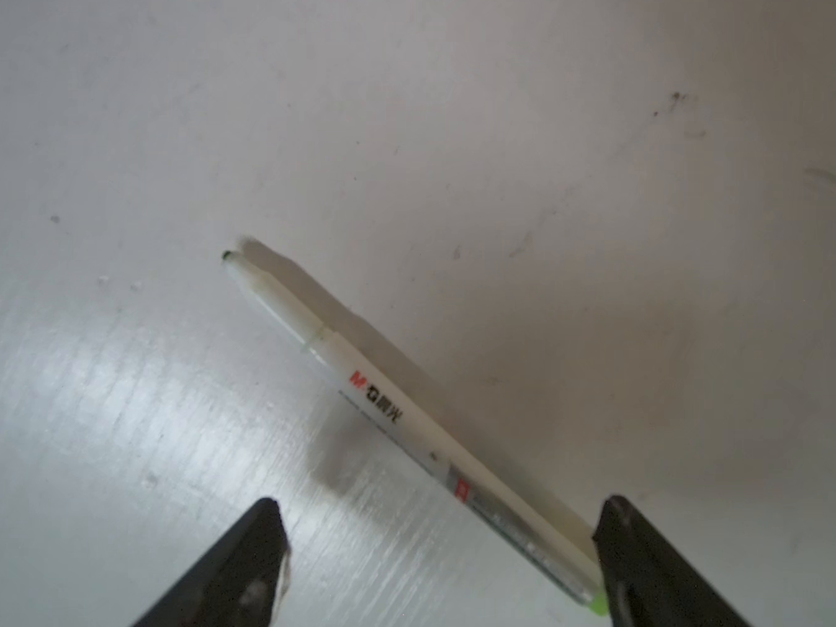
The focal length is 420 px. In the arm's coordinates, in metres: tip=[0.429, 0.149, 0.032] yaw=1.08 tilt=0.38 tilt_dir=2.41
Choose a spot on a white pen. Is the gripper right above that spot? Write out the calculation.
White pen: pixel (370, 392)
Going straight down, the gripper lands at: (429, 475)
Gap right in the image ≈ -0.015 m
Gap up in the image ≈ 0.025 m
Image right, in the arm's axes = (cos(yaw), sin(yaw)) = (cos(1.08), sin(1.08)) = (0.471, 0.882)
Image up, in the arm's axes = (-sin(yaw), cos(yaw)) = (-0.882, 0.471)
Move = gap right × image right + gap up × image up = -0.015 × (0.471, 0.882) + 0.025 × (-0.882, 0.471) = (-0.029, -0.001) m
New position = tip + move = (0.429, 0.149) + (-0.029, -0.001) = (0.400, 0.148) m
Distance to move = √((-0.029)² + (-0.001)²) = 0.029 m
Lined up (within 0.02 m)? 0.029 ≥ 0.02, so no
